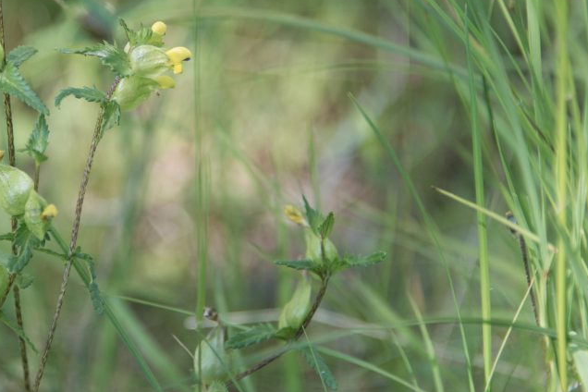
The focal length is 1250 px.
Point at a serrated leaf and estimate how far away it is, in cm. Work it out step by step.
Location: (106, 57)
Opposite edges: (59, 49), (129, 65)
Span in the image = √((129 − 59)² + (65 − 49)²) = 72 px
True span ≈ 1.6 cm
Depth = focal length × true span ÷ span in the image = 1250 × 1.6 ÷ 72 = 27.8 cm
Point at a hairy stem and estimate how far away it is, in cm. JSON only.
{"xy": [70, 254], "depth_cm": 27.8}
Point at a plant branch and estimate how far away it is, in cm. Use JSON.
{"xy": [6, 103], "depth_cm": 29.4}
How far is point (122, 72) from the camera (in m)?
0.281
